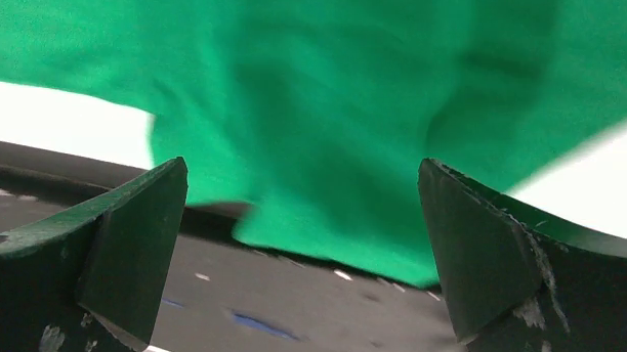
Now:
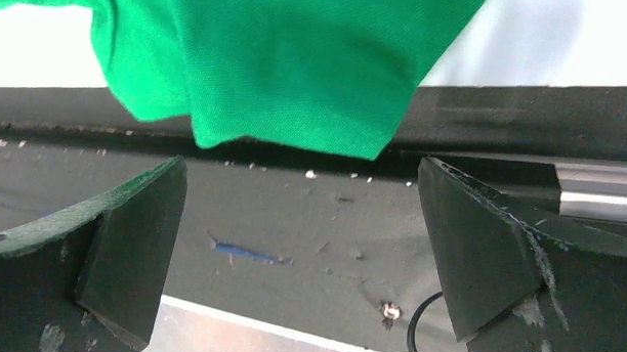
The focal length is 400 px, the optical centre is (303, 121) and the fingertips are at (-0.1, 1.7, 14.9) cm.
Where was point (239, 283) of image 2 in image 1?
[249, 350]
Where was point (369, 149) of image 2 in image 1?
[411, 276]
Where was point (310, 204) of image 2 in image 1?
[335, 296]
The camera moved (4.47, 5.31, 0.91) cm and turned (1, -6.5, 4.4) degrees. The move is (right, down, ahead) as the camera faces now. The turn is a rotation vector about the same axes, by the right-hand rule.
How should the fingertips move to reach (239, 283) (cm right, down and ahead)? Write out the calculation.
In image 1: (249, 350)
Lens distortion: small
Without the rotation = (249, 350) rotated by (-1, 6.5, -4.4) degrees = (312, 360)
Parallax in y = 360 - 283 = 77 px
Pixels from centre = 360 - 121 = 239 px
Depth = (focal length × move down - pixels from centre × move ahead) / parallax = (400 × 5.31 - 239 × 0.91) / 77 = (2124 - 217.49) / 77 = 1906.51 / 77 = 24.8 cm
Right of the camera = (x - centre x) × depth / focal length = (239 - 303) × 24.8 / 400 = -4.0 cm
Down from the camera = (y - centre y) × depth / focal length = (283 - 121) × 24.8 / 400 = 10.0 cm
Offset = (right, down, depth) - fingertips = (-4.0, 10.0, 24.8) - (-0.1, 1.7, 14.9) = (-3.9, 8.3, 9.9) cm
Would closing now pinch that exact spot? no
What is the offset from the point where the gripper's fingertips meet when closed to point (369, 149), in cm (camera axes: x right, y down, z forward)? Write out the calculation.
In image 1: (411, 276)
Lens distortion: small
Without the rotation = (411, 276) rotated by (-1, 6.5, -4.4) degrees = (475, 280)
Parallax in y = 280 - 149 = 131 px
Pixels from centre = 280 - 121 = 159 px
Depth = (focal length × move down - pixels from centre × move ahead) / parallax = (400 × 5.31 - 159 × 0.91) / 131 = (2124 - 144.69) / 131 = 1979.31 / 131 = 15.1 cm
Right of the camera = (x - centre x) × depth / focal length = (369 - 303) × 15.1 / 400 = 2.5 cm
Down from the camera = (y - centre y) × depth / focal length = (149 - 121) × 15.1 / 400 = 1.1 cm
Offset = (right, down, depth) - fingertips = (2.5, 1.1, 15.1) - (-0.1, 1.7, 14.9) = (2.6, -0.6, 0.2) cm
Would closing now pinch that exact spot? maybe
